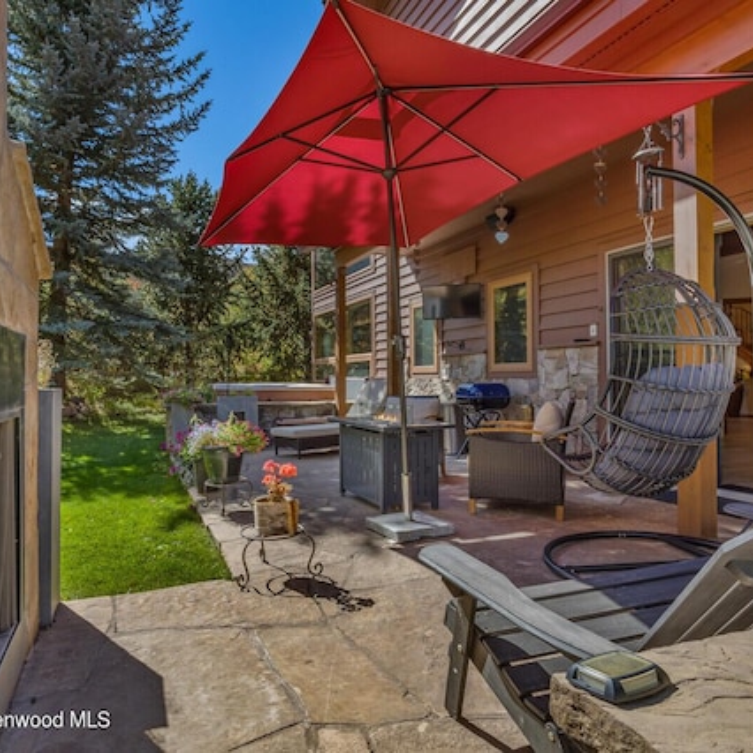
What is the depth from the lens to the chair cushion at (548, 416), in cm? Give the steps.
Opposite edges: (548, 400), (548, 435)
Physical size parallel to the image plane: about 24.5 cm
Apparent size = 435 - 400 = 35 px
Focal length: about 550 px
Distance = focal length * physical size / apparent size = 550 * 24.5 / 35 = 385.0 cm
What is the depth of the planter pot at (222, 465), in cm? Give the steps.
Opposite edges: (203, 463), (242, 463)
Physical size parallel to the image plane: about 28.8 cm
Apparent size = 242 - 203 = 39 px
Distance = focal length * physical size / apparent size = 550 * 28.8 / 39 = 406.2 cm
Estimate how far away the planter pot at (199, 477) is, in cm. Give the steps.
Opposite edges: (195, 459), (203, 493)
Physical size parallel to the image plane: about 28.9 cm
Apparent size = sqrt((203 - 195)^2 + (493 - 459)^2) = 35 px
Distance = focal length * physical size / apparent size = 550 * 28.9 / 35 = 454.1 cm
